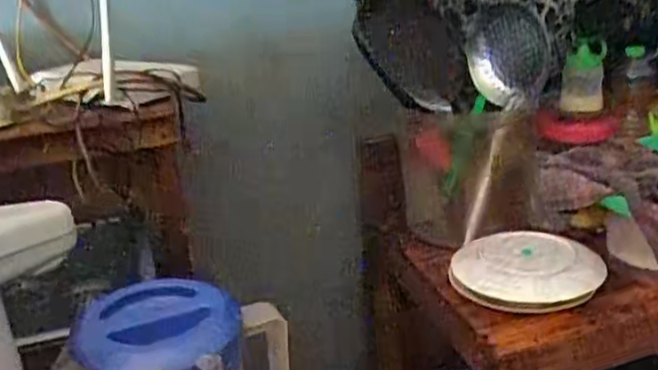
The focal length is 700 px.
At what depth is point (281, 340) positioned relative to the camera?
1.929 ft

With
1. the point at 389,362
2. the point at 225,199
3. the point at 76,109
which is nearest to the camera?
the point at 76,109

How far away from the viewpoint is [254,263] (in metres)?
1.146

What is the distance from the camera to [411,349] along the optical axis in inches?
51.95

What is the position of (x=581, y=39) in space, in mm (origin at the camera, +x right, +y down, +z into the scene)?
(450, -259, 1254)

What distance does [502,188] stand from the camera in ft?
3.703

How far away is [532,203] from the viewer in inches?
46.81

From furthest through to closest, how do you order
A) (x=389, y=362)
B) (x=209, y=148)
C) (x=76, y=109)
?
(x=389, y=362)
(x=209, y=148)
(x=76, y=109)

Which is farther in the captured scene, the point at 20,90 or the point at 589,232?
the point at 589,232

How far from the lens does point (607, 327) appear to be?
92.2cm

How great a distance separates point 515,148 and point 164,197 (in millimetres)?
545

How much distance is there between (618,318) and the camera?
3.023ft

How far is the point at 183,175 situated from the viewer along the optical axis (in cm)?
97.0

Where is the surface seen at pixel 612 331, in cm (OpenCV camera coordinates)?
(37.4, 19.3, 92.9)

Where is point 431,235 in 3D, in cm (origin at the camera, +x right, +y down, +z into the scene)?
(16.7, 8.2, 114.4)

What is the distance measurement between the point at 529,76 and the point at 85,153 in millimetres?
683

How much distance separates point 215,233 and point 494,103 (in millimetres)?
468

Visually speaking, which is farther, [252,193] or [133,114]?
[252,193]

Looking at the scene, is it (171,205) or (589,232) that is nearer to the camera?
(171,205)

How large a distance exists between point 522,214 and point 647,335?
0.297m

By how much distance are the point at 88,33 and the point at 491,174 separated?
0.623m

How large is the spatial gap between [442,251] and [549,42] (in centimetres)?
42.4

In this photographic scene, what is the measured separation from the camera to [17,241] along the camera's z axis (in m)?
0.455
